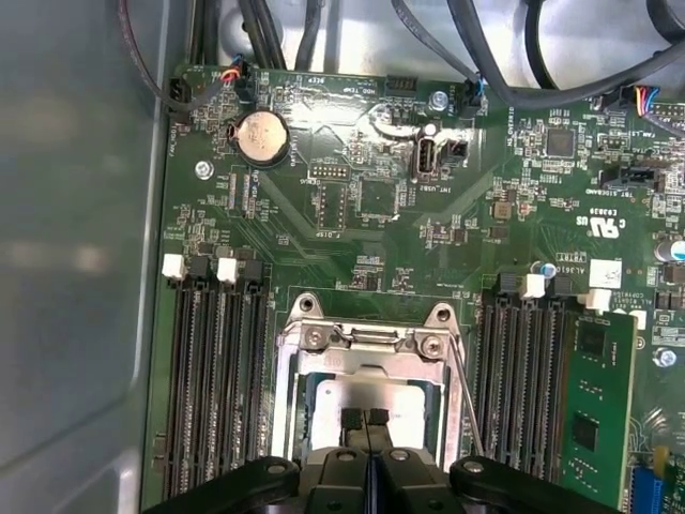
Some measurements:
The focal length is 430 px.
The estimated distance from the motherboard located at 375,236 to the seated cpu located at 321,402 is 6.9 centimeters.
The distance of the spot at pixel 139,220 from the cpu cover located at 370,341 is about 10.1 centimeters.
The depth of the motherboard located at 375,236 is 17.4 centimeters.
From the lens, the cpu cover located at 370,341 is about 16.8 centimeters away.
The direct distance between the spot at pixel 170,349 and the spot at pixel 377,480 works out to 10.0 centimeters.
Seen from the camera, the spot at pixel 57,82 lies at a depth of 11.1 centimeters.
